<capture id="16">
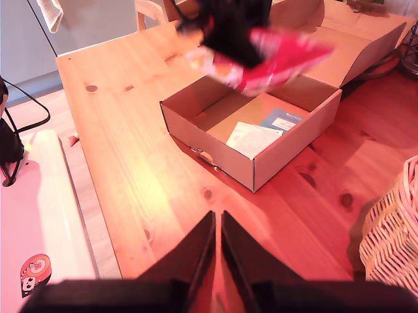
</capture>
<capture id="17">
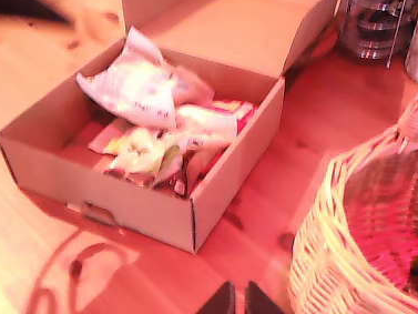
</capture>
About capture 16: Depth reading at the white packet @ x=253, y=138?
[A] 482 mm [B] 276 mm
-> A
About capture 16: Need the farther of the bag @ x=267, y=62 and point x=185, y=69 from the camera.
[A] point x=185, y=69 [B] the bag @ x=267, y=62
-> A
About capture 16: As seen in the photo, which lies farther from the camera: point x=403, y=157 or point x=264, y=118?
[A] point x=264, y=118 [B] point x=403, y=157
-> A
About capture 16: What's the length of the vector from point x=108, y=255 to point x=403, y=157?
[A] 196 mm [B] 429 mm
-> B
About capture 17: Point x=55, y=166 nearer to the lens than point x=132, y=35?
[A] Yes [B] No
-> A
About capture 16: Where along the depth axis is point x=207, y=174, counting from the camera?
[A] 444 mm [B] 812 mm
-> A
